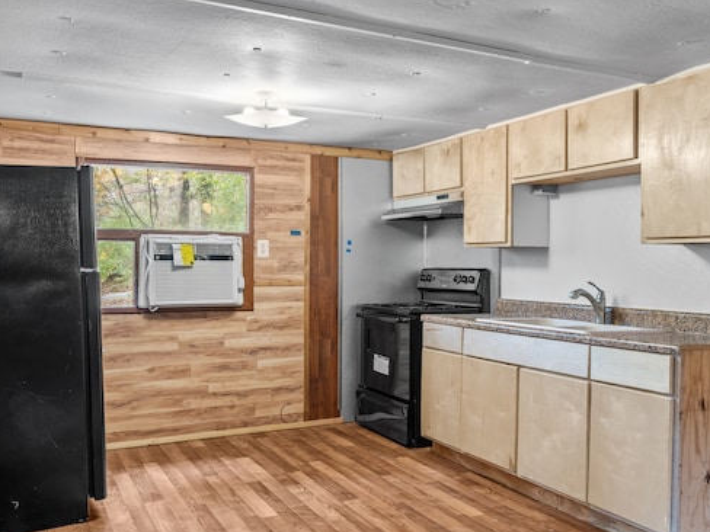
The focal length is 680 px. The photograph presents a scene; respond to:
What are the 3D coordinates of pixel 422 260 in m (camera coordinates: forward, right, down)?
(5.69, 0.56, -0.04)

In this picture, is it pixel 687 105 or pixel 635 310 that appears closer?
pixel 687 105

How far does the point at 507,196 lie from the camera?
14.1ft

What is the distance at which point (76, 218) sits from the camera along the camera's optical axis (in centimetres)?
326

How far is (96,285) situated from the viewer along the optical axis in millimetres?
3379

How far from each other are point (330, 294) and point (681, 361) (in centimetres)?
296

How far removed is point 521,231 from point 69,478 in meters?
2.95

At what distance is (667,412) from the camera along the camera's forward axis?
9.36 ft

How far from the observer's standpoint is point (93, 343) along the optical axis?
3383mm

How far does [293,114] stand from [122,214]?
1.45 metres

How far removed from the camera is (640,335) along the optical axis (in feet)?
10.6

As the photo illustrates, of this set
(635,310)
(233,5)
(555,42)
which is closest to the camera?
(233,5)

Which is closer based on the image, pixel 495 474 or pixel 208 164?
pixel 495 474

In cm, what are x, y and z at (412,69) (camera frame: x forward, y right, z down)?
(319, 27, -92)

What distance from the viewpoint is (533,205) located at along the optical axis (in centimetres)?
436

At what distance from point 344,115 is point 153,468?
2472 millimetres

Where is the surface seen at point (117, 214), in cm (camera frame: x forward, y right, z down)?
(466, -165, -36)

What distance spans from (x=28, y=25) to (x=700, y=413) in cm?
313

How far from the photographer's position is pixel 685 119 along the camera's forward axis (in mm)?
3202

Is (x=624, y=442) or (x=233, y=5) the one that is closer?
(x=233, y=5)

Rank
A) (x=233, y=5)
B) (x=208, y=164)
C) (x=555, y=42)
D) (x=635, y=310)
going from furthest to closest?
(x=208, y=164) > (x=635, y=310) > (x=555, y=42) > (x=233, y=5)

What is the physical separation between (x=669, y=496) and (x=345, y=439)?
2466 mm

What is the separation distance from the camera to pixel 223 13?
97.6 inches
